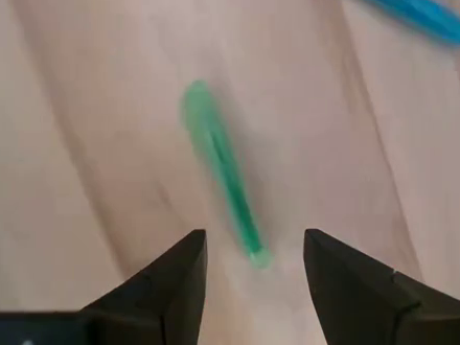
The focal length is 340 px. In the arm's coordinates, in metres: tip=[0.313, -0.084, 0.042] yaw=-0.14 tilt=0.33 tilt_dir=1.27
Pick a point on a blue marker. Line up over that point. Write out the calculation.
Blue marker: pixel (418, 16)
Going straight down, the gripper lands at: (243, 226)
Offset right in the image ≈ 0.080 m
Offset up in the image ≈ 0.097 m
Image right, in the arm's axes = (cos(yaw), sin(yaw)) = (cos(-0.14), sin(-0.14)) = (0.990, -0.140)
Image up, in the arm's axes = (-sin(yaw), cos(yaw)) = (0.140, 0.990)
Move = offset right * image right + offset up * image up = 0.080 * (0.990, -0.140) + 0.097 * (0.140, 0.990) = (0.093, 0.085) m
New position = tip + move = (0.313, -0.084) + (0.093, 0.085) = (0.406, 0.001) m
Distance to move = sqrt(0.093^2 + 0.085^2) = 0.126 m
Lined up already (within 0.02 m)? 0.126 >= 0.02, so no
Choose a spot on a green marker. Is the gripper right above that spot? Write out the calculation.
Green marker: pixel (224, 168)
Going straight down, the gripper lands at: (243, 226)
Offset right in the image ≈ -0.009 m
Offset up in the image ≈ 0.028 m
Image right, in the arm's axes = (cos(yaw), sin(yaw)) = (cos(-0.14), sin(-0.14)) = (0.990, -0.140)
Image up, in the arm's axes = (-sin(yaw), cos(yaw)) = (0.140, 0.990)
Move = offset right * image right + offset up * image up = -0.009 * (0.990, -0.140) + 0.028 * (0.140, 0.990) = (-0.005, 0.029) m
New position = tip + move = (0.313, -0.084) + (-0.005, 0.029) = (0.308, -0.055) m
Distance to move = sqrt((-0.005)^2 + 0.029^2) = 0.029 m
Lined up (within 0.02 m)? 0.029 >= 0.02, so no
